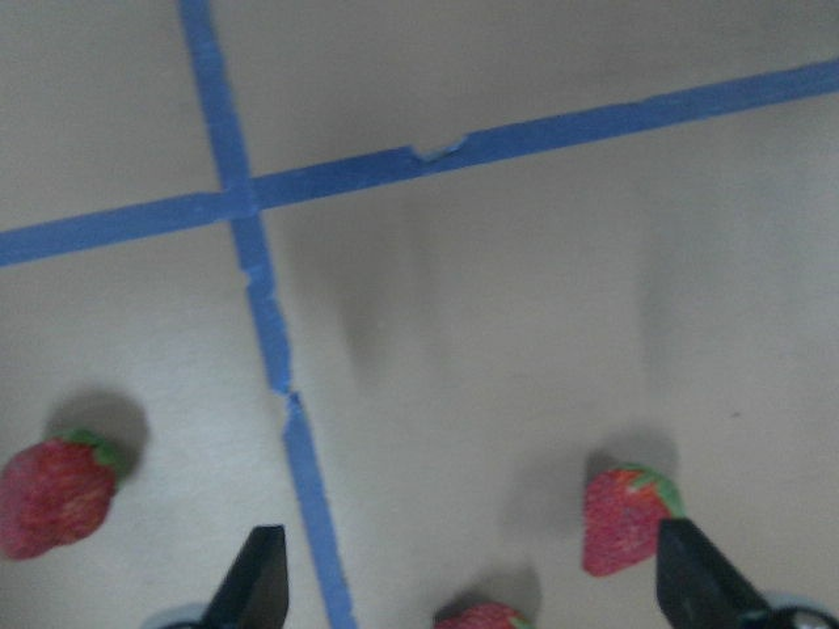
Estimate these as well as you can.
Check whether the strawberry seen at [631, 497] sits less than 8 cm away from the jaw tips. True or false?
true
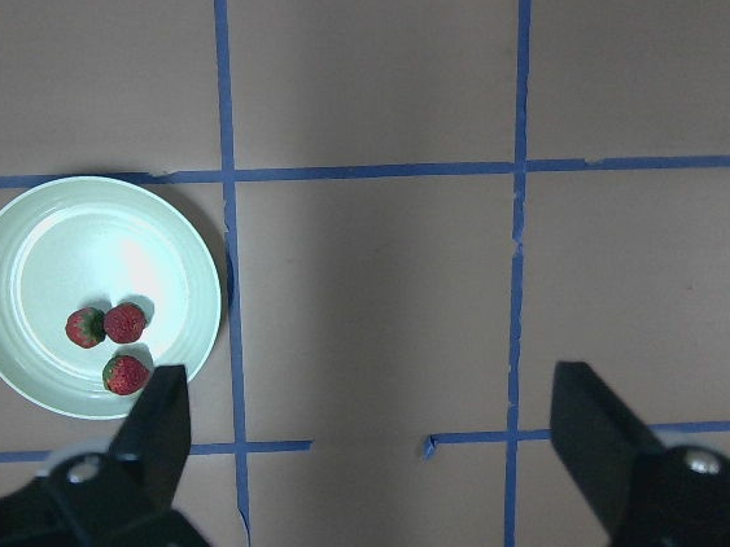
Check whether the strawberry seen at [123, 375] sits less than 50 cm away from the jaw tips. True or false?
true
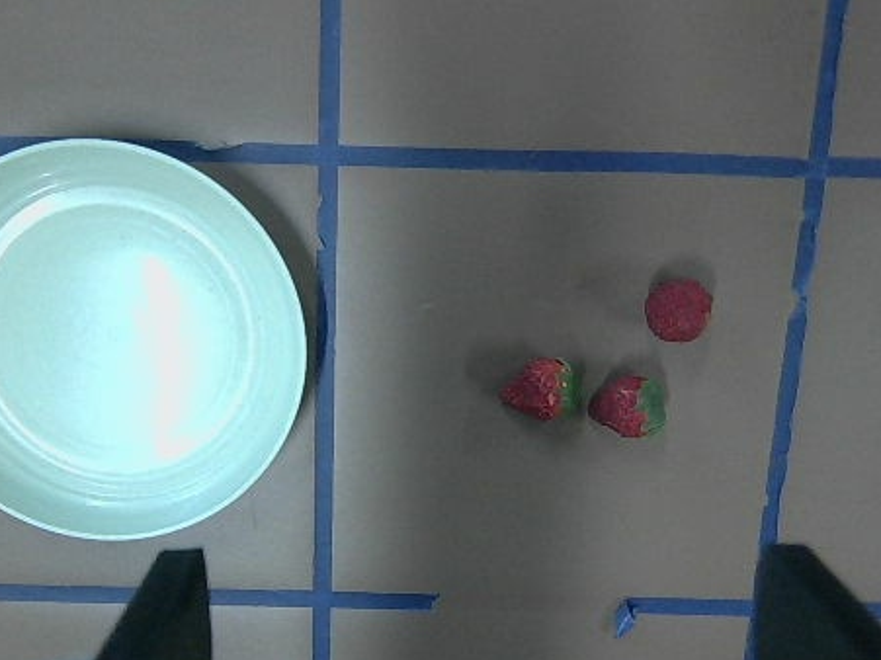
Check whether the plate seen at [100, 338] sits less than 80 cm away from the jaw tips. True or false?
true
